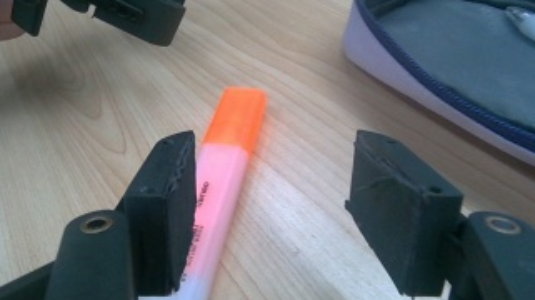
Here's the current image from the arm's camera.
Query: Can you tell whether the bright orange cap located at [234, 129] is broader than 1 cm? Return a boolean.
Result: true
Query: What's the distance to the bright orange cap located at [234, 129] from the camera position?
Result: 177 mm
